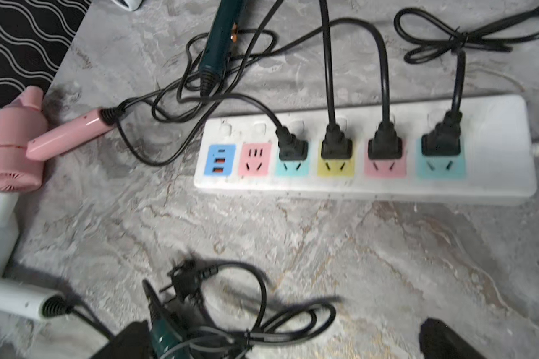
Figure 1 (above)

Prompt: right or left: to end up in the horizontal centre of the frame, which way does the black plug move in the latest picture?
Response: left

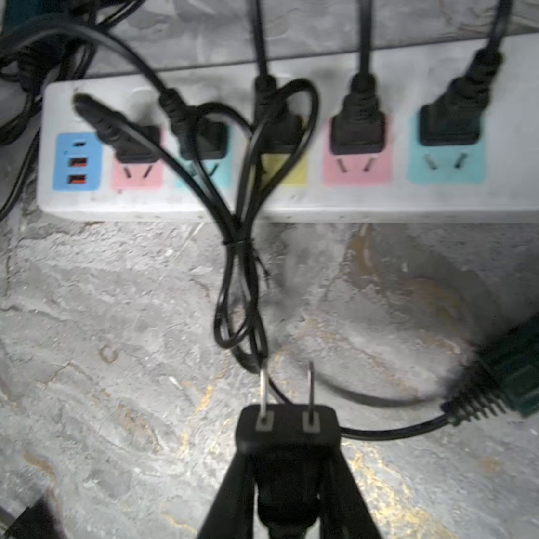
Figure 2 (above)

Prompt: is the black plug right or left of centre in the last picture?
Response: right

